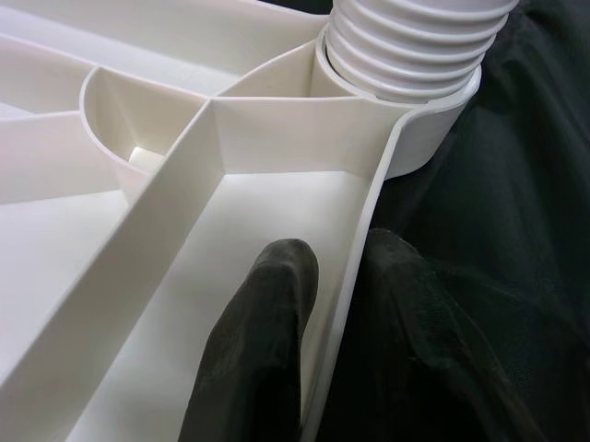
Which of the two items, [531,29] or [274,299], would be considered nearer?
[274,299]

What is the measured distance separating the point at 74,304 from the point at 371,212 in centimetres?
7.6

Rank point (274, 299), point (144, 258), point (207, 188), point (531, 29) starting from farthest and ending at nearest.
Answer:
point (531, 29) → point (207, 188) → point (144, 258) → point (274, 299)

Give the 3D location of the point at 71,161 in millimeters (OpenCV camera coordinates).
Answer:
(-82, -22, 136)

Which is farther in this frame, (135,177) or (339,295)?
(135,177)

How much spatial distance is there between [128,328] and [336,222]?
3.15 inches

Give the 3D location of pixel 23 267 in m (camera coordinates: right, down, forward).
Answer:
(-0.098, 0.016, 0.134)

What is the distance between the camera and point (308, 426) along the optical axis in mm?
67

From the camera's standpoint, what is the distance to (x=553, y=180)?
6.41 inches

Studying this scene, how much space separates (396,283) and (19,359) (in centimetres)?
8.0

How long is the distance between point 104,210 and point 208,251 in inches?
1.86

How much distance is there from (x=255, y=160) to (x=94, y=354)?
0.088 metres

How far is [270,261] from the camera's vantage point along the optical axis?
7.7 cm

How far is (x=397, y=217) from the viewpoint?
157 millimetres

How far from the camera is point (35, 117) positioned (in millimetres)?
123

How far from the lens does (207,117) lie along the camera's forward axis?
0.134 m

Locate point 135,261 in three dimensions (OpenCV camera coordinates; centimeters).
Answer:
(-4.9, 1.2, 11.3)

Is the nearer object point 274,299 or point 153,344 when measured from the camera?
point 274,299

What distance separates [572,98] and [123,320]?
225 millimetres

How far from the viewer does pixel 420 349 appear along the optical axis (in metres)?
0.058

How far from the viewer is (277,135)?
0.143 meters

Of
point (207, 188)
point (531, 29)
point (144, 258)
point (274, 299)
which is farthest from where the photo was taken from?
point (531, 29)

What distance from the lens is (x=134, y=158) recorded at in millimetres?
153
